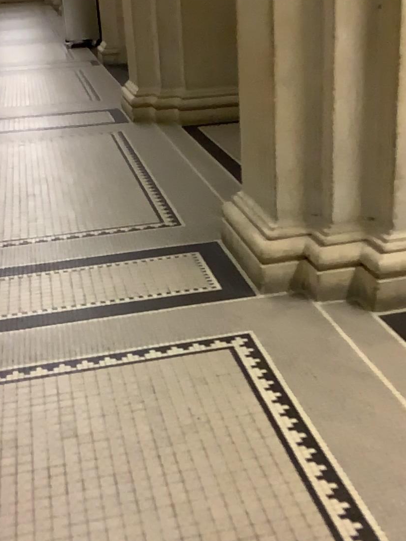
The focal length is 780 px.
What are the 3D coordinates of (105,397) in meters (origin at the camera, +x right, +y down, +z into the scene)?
(-0.31, 0.41, 2.53)

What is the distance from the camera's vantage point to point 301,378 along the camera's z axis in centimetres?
257

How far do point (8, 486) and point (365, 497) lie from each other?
942 millimetres

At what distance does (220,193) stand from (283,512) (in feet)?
9.15

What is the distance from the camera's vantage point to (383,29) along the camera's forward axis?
2.75 m

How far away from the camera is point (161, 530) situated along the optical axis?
6.29ft

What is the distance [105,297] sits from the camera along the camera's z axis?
3.32 m

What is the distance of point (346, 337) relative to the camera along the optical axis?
9.28ft

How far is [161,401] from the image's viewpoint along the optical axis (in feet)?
8.16

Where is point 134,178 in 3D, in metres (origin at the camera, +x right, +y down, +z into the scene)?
(-0.42, -0.57, 4.87)

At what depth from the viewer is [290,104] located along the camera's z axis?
302 centimetres

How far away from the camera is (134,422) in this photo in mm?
2376

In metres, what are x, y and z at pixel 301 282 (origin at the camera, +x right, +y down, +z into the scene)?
(0.40, 0.05, 3.17)

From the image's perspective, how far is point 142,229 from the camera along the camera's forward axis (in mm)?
4056
